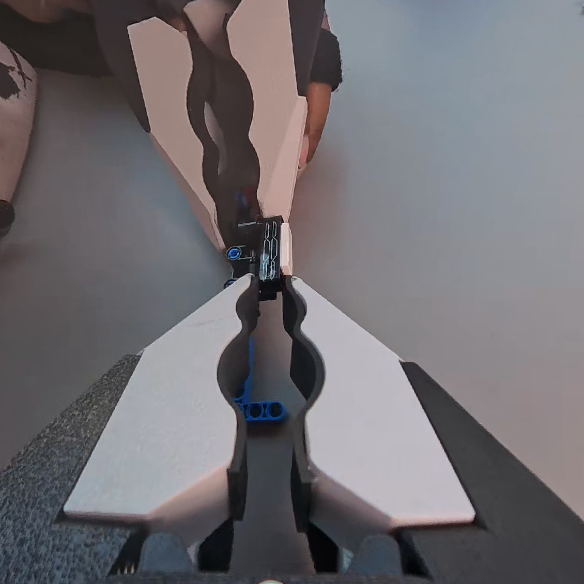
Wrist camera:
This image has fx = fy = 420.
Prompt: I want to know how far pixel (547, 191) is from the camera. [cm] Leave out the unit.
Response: 19.9

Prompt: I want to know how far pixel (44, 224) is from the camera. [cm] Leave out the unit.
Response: 23.9

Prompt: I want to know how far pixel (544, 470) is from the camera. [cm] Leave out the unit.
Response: 14.4

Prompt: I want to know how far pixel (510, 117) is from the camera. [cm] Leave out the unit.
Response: 22.4

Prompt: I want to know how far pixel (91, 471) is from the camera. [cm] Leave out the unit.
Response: 6.7

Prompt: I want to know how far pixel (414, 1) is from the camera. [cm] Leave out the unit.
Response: 28.3

